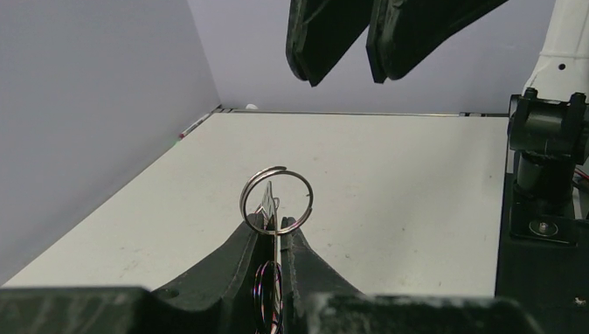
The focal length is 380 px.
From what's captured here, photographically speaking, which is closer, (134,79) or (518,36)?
(518,36)

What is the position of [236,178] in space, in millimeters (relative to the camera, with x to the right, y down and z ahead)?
(-113, 23, 732)

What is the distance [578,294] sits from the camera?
394 millimetres

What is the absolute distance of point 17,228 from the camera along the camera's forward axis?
2.161 feet

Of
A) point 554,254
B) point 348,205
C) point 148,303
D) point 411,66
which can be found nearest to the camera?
point 148,303

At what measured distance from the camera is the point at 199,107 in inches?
41.26

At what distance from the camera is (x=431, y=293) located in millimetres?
434

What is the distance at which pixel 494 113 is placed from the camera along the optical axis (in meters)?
0.799

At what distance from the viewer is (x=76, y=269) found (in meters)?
0.598

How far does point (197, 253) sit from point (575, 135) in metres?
0.515

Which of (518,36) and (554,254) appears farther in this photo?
(518,36)

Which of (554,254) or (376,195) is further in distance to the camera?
(376,195)

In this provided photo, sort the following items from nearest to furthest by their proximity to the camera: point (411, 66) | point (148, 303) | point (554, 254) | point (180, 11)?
point (148, 303)
point (411, 66)
point (554, 254)
point (180, 11)

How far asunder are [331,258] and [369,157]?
0.819 feet

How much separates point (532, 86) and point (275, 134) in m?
0.520

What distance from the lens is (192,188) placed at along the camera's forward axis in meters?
0.736

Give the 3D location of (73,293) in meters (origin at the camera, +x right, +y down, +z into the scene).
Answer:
(-0.020, 0.011, 0.033)

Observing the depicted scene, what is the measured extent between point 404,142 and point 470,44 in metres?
0.234

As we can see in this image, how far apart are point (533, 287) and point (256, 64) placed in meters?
0.785

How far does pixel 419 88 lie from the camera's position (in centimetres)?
83.5

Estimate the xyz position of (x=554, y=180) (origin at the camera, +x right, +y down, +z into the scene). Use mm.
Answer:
(332, 18, 486)

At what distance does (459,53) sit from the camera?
763 millimetres

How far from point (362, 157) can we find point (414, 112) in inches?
9.69
